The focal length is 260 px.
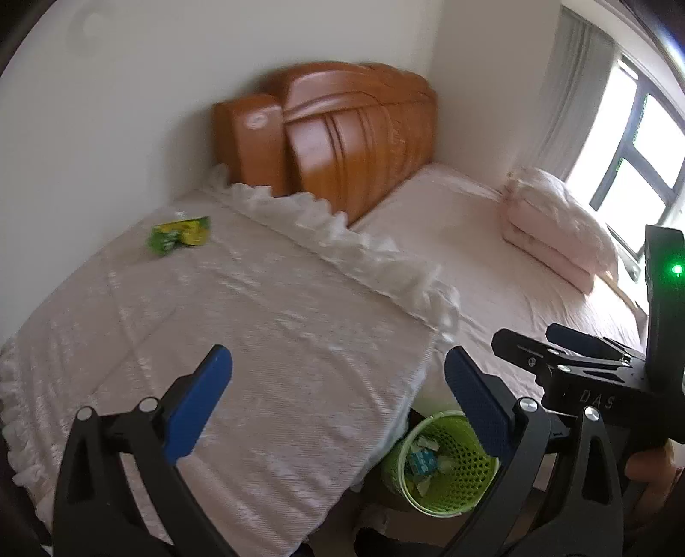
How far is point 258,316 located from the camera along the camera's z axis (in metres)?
0.319

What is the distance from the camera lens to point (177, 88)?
352mm

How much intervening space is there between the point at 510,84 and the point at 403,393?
1.812m

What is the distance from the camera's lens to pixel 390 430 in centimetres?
25.1

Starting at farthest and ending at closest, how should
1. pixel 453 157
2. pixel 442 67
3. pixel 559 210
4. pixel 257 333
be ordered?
pixel 453 157 → pixel 442 67 → pixel 559 210 → pixel 257 333

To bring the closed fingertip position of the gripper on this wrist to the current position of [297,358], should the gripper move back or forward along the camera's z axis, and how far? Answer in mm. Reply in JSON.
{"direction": "forward", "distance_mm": 157}

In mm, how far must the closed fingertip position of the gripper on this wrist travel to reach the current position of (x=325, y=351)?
174

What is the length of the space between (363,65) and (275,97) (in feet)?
1.481

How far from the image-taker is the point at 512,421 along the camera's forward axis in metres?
0.060

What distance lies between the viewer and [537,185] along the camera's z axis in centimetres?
89.9

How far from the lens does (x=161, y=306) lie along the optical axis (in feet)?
1.016

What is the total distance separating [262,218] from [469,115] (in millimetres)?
1593

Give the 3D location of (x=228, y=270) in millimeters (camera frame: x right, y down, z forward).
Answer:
(-160, -13, 364)

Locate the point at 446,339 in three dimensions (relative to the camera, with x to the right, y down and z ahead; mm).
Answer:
(157, 86, 352)

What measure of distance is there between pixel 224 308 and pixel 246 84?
529 mm

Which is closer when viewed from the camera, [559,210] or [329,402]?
[329,402]

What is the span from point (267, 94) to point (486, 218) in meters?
1.181

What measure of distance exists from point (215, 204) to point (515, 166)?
174.4 cm

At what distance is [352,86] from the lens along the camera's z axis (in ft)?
2.191

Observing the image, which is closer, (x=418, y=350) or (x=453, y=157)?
(x=418, y=350)

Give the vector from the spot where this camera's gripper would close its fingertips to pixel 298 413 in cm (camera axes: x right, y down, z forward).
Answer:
(-4.0, 10.4, 11.6)

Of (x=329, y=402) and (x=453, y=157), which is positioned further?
(x=453, y=157)

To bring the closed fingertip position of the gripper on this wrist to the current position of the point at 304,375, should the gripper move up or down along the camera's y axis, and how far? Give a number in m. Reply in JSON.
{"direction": "down", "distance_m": 0.071}

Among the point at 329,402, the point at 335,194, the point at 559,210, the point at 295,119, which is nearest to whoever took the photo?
the point at 329,402

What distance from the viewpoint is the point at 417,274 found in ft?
1.184

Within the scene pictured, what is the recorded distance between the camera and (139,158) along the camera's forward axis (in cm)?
37.2

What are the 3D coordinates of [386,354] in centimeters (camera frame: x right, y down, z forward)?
(5.8, 8.9, 30.0)
